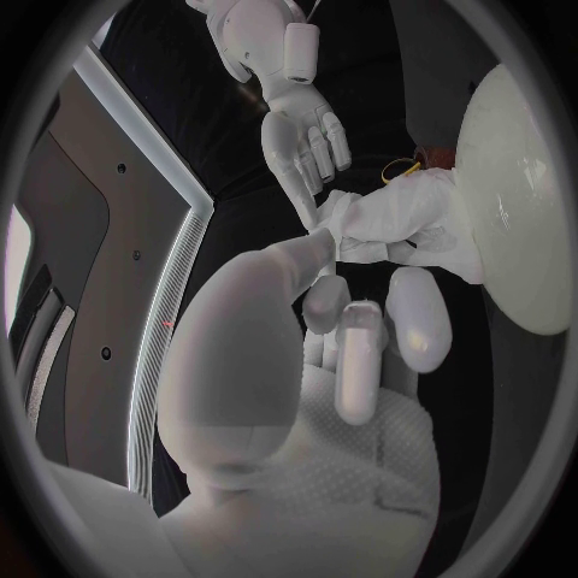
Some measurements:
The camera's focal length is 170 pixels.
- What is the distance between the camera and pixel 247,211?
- The camera sees pixel 247,211 at a depth of 107.6 centimeters.
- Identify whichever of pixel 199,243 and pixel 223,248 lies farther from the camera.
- As for pixel 199,243 and pixel 223,248, the farther away is pixel 199,243.
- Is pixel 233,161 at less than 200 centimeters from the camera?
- yes
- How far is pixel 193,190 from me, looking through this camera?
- The scene depth at pixel 193,190 is 116.4 centimeters.
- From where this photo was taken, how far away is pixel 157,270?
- From the viewpoint of this photo, pixel 157,270 is 98.9 centimeters away.
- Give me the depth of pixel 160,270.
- The photo places pixel 160,270 at a depth of 101.6 centimeters.
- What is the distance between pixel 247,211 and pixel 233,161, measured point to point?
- The direct distance between pixel 247,211 and pixel 233,161 works out to 36.1 centimeters.
